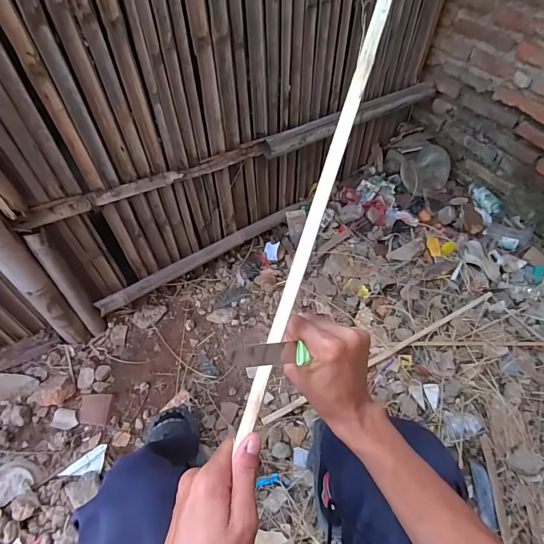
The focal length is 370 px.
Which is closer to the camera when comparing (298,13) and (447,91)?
(298,13)

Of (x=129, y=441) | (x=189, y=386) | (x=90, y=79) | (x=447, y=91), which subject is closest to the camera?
(x=90, y=79)

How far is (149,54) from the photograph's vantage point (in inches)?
33.25

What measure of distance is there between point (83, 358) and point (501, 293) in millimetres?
1395

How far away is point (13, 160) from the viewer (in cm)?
80.8

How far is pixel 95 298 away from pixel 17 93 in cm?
57.5

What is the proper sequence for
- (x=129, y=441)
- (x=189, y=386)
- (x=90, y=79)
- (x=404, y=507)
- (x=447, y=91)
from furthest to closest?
(x=447, y=91), (x=189, y=386), (x=129, y=441), (x=90, y=79), (x=404, y=507)

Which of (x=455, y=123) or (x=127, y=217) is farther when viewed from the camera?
(x=455, y=123)

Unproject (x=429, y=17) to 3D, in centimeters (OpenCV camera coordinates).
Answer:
(54.9, -88.2, 133.6)

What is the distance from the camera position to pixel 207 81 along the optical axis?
0.962 m

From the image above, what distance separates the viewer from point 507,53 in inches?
50.30

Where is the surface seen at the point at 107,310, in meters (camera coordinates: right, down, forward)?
(-0.490, 0.118, 1.100)

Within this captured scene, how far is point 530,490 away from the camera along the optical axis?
876 mm

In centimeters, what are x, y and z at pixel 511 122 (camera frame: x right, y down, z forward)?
(86.2, -53.3, 134.8)

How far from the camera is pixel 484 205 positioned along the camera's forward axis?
1.461 m

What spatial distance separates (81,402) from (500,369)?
1224 millimetres

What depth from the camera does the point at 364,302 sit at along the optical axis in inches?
48.33

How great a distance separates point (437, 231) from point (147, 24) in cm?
111.5

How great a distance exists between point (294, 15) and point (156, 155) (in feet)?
1.667

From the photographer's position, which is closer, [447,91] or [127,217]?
[127,217]

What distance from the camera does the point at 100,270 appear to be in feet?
3.604

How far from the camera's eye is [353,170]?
5.274ft

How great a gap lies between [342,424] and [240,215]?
40.85 inches
